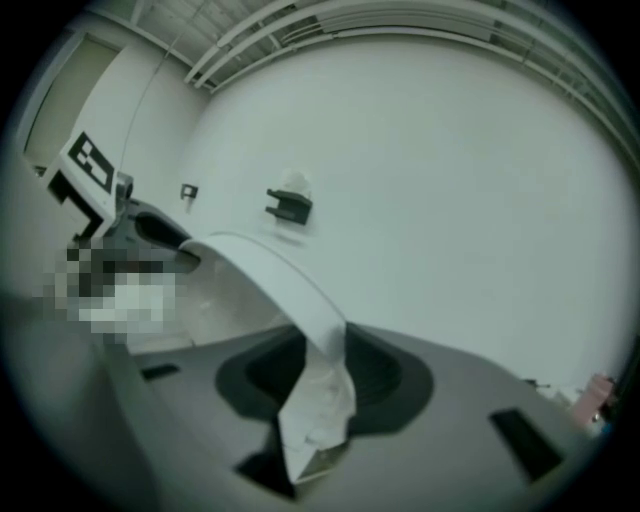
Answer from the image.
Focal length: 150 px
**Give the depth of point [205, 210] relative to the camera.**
92.2 cm

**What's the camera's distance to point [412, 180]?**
44.5 cm

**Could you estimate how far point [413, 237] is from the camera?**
44.3 cm

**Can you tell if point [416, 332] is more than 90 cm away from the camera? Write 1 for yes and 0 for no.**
0

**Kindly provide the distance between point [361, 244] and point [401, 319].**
29.2 cm

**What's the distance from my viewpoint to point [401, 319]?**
44.7 cm

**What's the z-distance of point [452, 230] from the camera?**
39.4 cm

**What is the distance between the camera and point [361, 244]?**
50.8 cm

